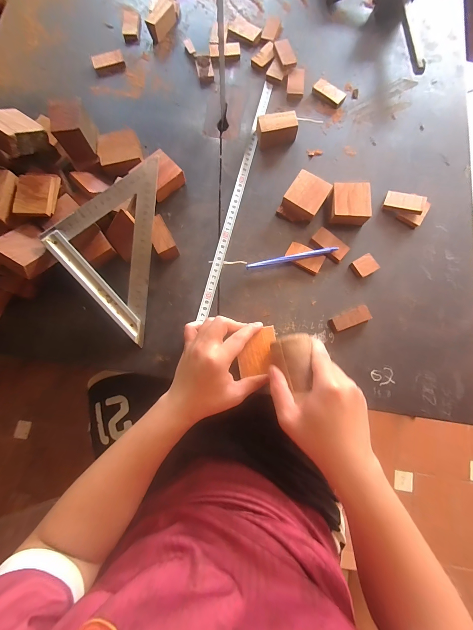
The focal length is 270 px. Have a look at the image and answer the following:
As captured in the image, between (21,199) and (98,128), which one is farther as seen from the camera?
(98,128)

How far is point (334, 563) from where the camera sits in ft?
1.263

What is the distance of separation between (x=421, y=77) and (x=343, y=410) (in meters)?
0.594

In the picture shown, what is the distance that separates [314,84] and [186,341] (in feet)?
1.616

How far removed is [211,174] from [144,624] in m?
0.532

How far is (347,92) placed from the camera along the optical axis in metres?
0.466

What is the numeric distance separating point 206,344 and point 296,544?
0.276m

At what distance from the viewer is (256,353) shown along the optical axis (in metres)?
0.360

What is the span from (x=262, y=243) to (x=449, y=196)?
31.0cm

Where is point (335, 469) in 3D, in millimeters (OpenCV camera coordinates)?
(97, 152, 276)

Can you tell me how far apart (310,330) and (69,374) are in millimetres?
1239

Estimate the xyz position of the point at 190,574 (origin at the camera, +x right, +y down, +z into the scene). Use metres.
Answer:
(-0.050, 0.284, 0.308)

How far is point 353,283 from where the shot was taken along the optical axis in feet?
1.332

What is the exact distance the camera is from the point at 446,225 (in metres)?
0.427

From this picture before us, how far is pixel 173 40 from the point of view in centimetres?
47.9

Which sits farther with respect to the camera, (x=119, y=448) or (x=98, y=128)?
(x=98, y=128)

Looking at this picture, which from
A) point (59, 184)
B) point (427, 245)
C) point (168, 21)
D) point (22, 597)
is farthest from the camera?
point (168, 21)

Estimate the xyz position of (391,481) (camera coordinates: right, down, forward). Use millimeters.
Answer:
(636, 679, 1152)

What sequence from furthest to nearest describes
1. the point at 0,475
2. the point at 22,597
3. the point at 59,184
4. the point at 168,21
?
the point at 0,475 → the point at 168,21 → the point at 59,184 → the point at 22,597

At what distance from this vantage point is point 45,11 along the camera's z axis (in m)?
0.482

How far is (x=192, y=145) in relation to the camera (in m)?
0.443

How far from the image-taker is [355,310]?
0.389 m

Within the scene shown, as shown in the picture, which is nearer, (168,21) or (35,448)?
(168,21)
